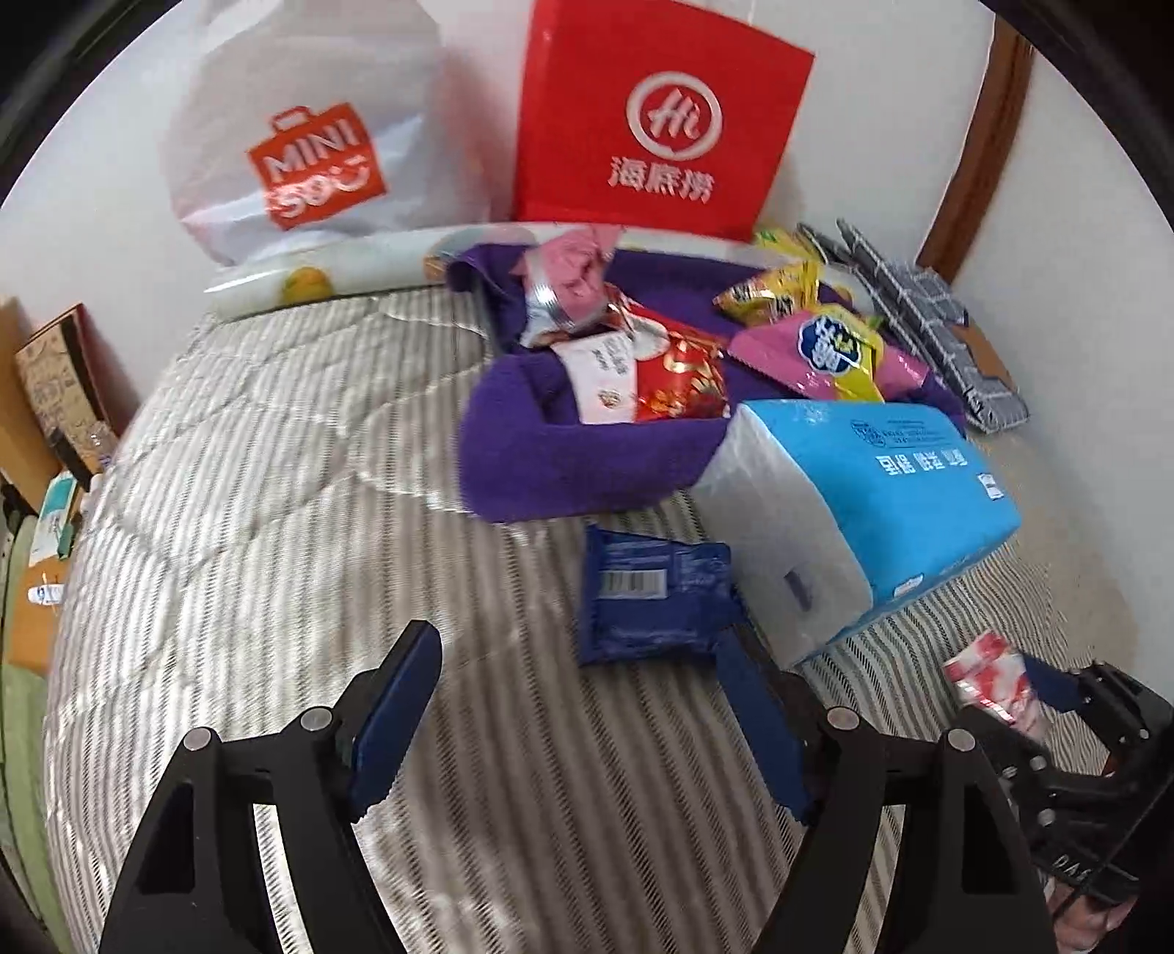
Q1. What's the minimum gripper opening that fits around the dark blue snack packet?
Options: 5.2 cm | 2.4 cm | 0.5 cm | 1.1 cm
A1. 5.2 cm

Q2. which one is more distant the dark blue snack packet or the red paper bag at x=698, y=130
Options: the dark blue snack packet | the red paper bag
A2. the red paper bag

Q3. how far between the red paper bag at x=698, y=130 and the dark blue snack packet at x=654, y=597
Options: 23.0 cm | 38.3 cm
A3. 38.3 cm

